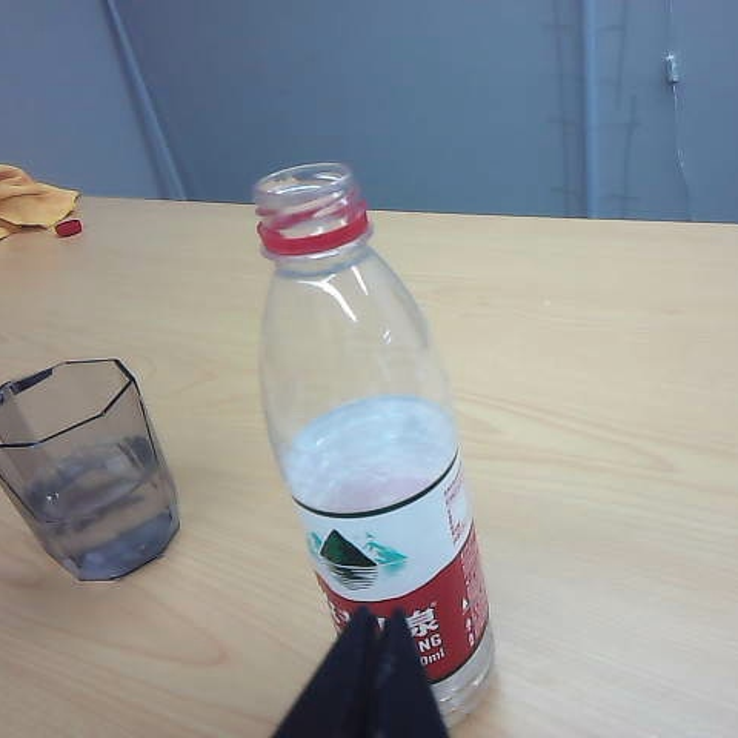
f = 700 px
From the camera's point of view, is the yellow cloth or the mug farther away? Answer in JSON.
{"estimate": "yellow cloth"}

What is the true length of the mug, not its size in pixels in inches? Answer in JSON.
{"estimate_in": 4.8}

